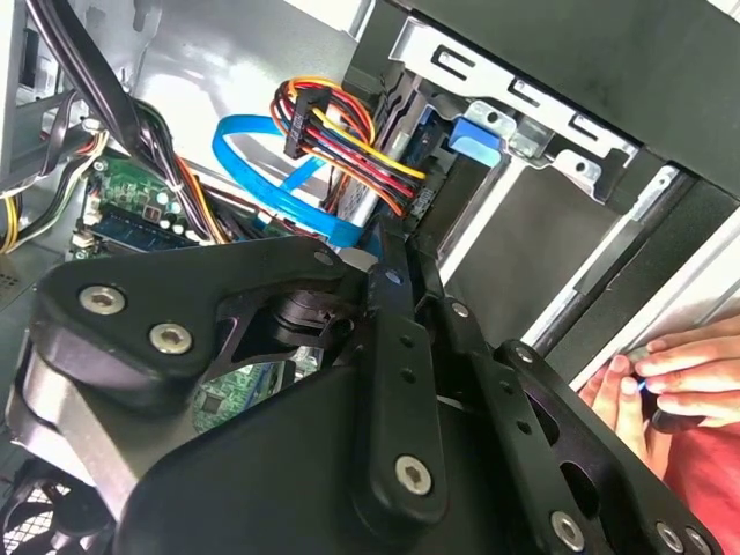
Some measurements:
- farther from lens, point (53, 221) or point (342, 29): point (53, 221)
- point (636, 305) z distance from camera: 16 cm
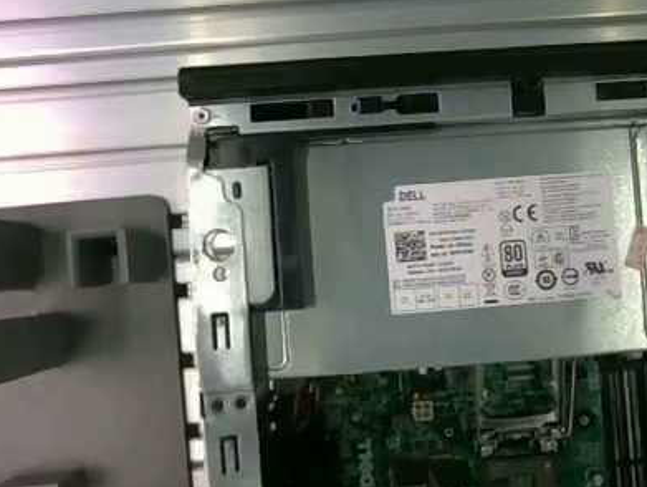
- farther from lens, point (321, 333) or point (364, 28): point (364, 28)
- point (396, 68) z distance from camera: 21 cm
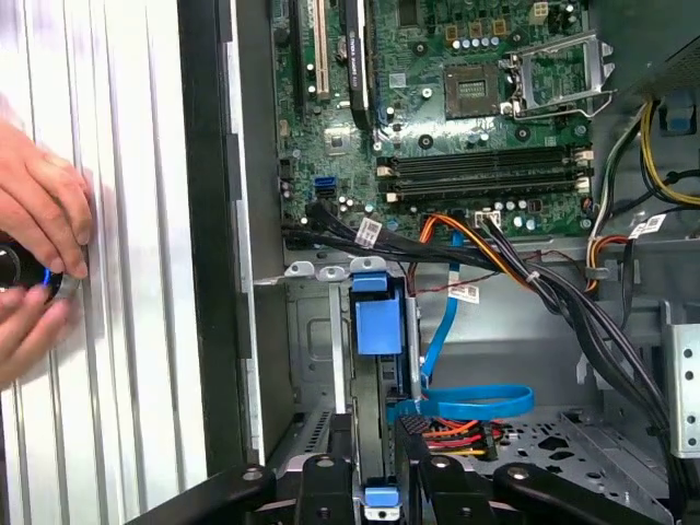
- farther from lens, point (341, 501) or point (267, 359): point (267, 359)
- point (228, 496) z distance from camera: 10 cm
